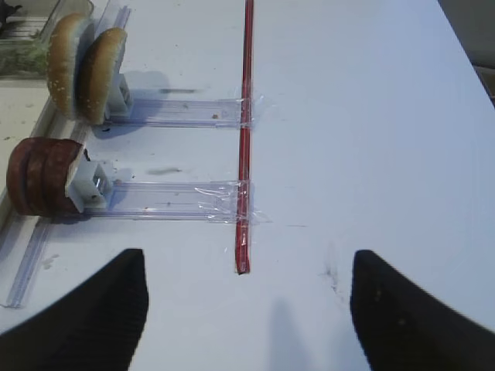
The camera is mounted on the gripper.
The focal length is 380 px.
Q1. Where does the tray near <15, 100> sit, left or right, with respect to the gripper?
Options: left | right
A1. left

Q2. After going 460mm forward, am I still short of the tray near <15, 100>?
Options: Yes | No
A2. No

